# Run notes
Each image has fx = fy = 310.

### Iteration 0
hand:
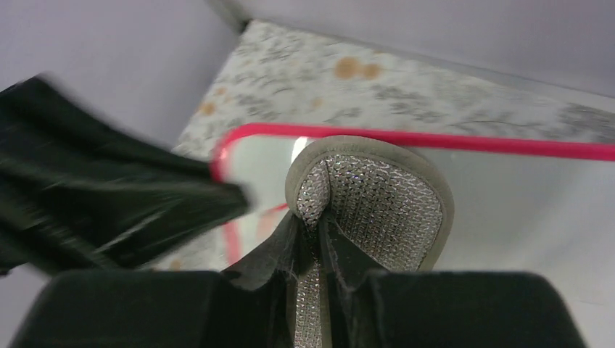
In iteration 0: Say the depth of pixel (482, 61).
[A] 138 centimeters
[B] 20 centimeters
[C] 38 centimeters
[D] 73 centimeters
C

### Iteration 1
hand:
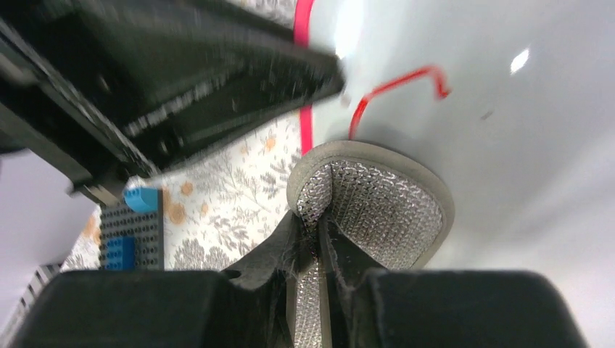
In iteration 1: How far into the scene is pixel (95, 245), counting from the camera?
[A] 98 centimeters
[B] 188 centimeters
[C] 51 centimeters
C
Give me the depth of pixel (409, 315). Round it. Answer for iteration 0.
3 centimeters
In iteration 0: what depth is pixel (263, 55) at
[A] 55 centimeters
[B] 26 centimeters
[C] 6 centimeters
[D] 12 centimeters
A
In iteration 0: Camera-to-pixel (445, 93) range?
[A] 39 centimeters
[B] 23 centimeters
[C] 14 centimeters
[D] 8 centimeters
A
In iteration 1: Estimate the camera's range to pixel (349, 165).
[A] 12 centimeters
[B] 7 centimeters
A
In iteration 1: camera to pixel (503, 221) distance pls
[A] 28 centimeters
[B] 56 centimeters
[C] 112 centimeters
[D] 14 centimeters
D
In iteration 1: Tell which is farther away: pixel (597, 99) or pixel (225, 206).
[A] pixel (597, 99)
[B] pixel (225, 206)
B
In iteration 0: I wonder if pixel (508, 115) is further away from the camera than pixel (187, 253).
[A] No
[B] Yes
A
